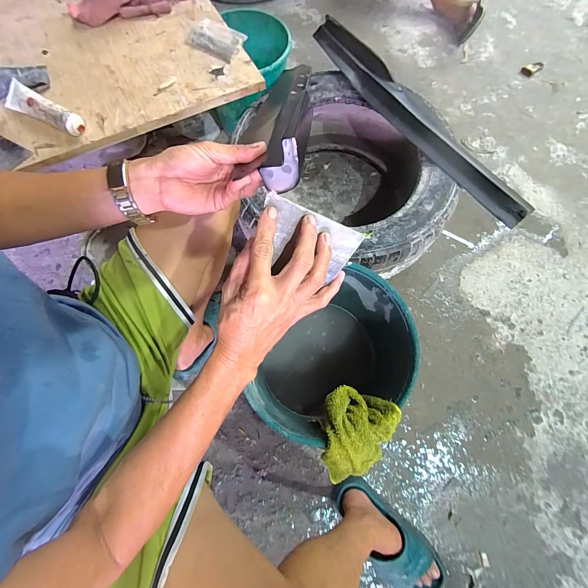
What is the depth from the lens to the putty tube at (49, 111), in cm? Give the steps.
Opposite edges: (8, 91), (83, 134)
Real span across the view ≈ 15.8 cm
Apparent span = √((83 − 8)² + (134 − 91)²) = 86 px
Focal length ≈ 280 px
Depth = focal length × real span ÷ apparent span = 280 × 15.8 ÷ 86 = 51.4 cm
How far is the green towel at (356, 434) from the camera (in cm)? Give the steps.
Opposite edges: (339, 386), (338, 483)
Real span across the view ≈ 15.2 cm
Apparent span = √((339 − 338)² + (483 − 386)²) = 97 px
Depth = focal length × real span ÷ apparent span = 280 × 15.2 ÷ 97 = 43.9 cm
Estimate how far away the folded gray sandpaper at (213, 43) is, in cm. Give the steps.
Opposite edges: (191, 27), (240, 50)
Real span across the view ≈ 11.5 cm
Apparent span = √((240 − 191)² + (50 − 27)²) = 54 px
Depth = focal length × real span ÷ apparent span = 280 × 11.5 ÷ 54 = 59.6 cm
